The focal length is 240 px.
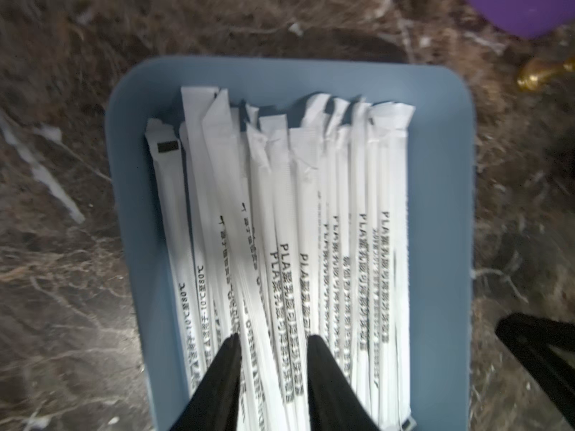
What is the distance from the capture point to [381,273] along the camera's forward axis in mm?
174

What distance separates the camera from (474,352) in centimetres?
23.8

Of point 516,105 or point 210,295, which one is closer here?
point 210,295

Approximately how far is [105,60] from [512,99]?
300mm

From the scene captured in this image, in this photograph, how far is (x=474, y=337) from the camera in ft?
0.771

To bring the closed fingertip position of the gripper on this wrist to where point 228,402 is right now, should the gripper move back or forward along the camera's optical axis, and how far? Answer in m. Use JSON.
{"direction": "back", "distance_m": 0.022}

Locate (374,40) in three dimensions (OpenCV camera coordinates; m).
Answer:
(0.057, -0.109, 0.164)

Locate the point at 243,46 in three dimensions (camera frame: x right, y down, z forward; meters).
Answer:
(-0.025, -0.090, 0.134)

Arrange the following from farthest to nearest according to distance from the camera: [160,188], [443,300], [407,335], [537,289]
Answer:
[537,289]
[407,335]
[443,300]
[160,188]

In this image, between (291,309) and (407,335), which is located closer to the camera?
(291,309)

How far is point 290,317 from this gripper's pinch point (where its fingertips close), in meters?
0.051

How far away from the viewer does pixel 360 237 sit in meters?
0.164

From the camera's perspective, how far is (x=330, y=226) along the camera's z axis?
15.3 centimetres

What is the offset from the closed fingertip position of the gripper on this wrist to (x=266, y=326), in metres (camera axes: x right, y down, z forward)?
(-0.005, 0.011, 0.044)

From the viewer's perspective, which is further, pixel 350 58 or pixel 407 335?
pixel 407 335

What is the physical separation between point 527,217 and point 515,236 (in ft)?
0.068

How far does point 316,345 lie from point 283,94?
112 mm

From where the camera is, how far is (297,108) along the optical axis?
0.452 ft

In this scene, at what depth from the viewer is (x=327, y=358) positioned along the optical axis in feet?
0.264

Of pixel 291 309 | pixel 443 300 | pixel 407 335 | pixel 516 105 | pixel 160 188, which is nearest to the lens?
pixel 160 188

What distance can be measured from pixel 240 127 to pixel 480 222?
217 mm

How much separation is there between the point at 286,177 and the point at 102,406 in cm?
15.6

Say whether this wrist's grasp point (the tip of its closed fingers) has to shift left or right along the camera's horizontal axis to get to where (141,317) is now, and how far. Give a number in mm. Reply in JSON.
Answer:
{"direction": "left", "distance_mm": 52}

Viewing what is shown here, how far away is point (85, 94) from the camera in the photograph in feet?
0.358

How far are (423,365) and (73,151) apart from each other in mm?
253

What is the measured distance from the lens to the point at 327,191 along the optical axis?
150mm

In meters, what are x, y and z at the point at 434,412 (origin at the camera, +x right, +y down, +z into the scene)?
(0.106, 0.134, 0.187)
